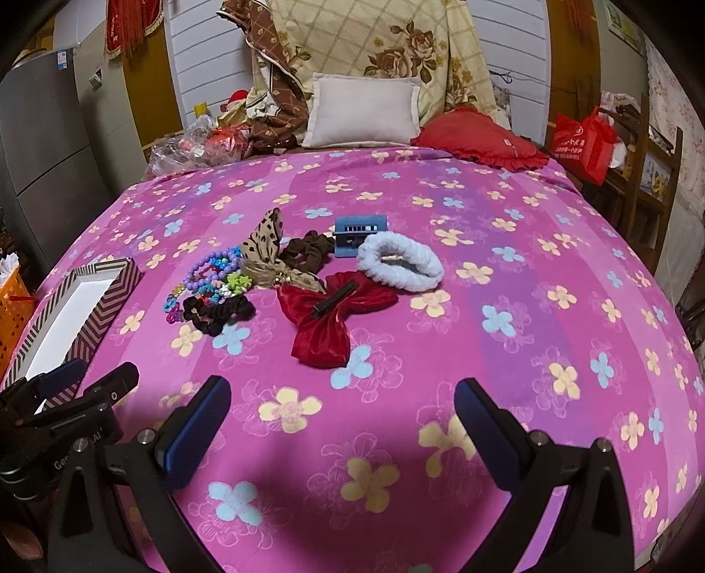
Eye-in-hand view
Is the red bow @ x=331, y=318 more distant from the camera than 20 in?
no
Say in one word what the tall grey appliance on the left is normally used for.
Refrigeration
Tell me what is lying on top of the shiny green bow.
The shiny bow is dark red, not green, and a small dark bar-shaped object lies on it.
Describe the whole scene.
A bed with a pink and purple flowered cover fills most of the view, with hair accessories and beads gathered in the middle. An open striped box sits on the left, and cushions and a folded floral blanket are at the back. Black gripper parts are visible along the bottom edge.
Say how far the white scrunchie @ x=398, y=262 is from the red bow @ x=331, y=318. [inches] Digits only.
3.4
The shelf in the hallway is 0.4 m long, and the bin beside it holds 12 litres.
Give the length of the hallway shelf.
0.4 m
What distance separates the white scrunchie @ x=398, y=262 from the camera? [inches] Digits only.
9.8
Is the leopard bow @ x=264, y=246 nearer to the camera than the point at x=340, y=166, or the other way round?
leopard bow @ x=264, y=246
